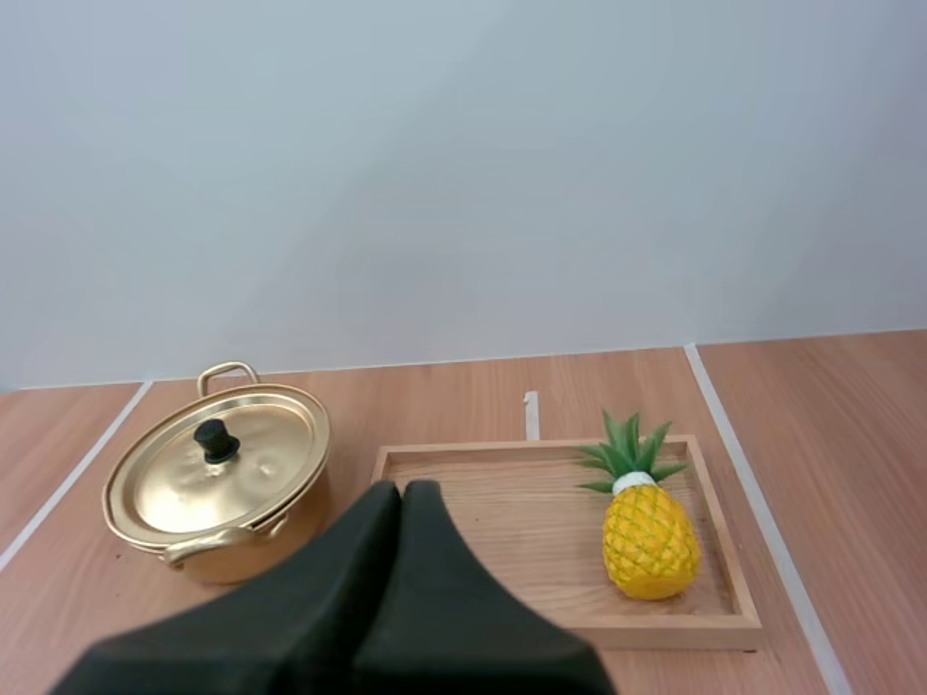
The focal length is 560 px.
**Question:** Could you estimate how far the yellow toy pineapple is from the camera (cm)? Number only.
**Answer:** 32.6

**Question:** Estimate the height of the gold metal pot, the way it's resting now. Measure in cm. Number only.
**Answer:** 10.0

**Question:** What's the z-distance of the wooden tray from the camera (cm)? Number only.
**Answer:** 43.0

